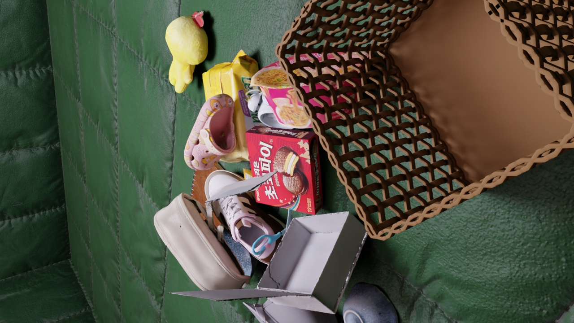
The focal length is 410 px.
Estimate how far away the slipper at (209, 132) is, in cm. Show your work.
Edge pixels: (229, 95), (196, 170)
Real span across the line of sight ≈ 16.8 cm
Span in pixels = √((229 - 196)² + (170 - 95)²) = 82 px
Distance = focal length · real span / span in pixels = 410 · 16.8 / 82 = 84.0 cm
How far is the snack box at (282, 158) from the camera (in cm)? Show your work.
Edge pixels: (284, 129), (284, 208)
Real span across the line of sight ≈ 15.0 cm
Span in pixels = 208 - 129 = 79 px
Distance = focal length · real span / span in pixels = 410 · 15.0 / 79 = 77.8 cm
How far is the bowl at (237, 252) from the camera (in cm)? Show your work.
Edge pixels: (224, 228), (252, 275)
Real span across the line of sight ≈ 13.3 cm
Span in pixels = √((252 - 224)² + (275 - 228)²) = 55 px
Distance = focal length · real span / span in pixels = 410 · 13.3 / 55 = 99.1 cm
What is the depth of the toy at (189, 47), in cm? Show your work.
Edge pixels: (178, 17), (184, 90)
Real span across the line of sight ≈ 18.1 cm
Span in pixels = √((184 - 178)² + (90 - 17)²) = 73 px
Distance = focal length · real span / span in pixels = 410 · 18.1 / 73 = 101.7 cm
